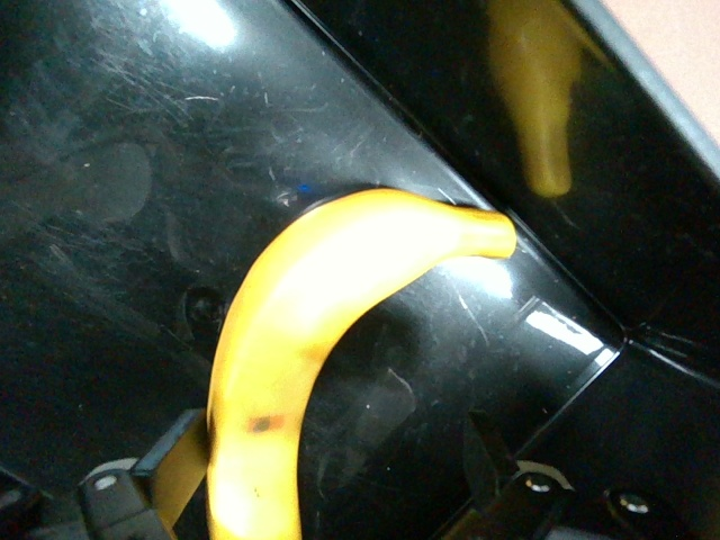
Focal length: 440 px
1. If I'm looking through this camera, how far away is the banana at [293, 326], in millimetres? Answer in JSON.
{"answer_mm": 140}
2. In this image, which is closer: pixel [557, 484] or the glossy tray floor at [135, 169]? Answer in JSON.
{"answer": "pixel [557, 484]"}
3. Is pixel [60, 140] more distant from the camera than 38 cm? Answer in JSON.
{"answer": false}
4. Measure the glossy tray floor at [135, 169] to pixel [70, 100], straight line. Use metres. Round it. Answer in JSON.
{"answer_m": 0.03}
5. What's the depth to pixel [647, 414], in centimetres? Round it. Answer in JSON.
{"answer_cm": 17}
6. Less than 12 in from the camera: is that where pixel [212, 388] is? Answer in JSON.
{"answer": true}
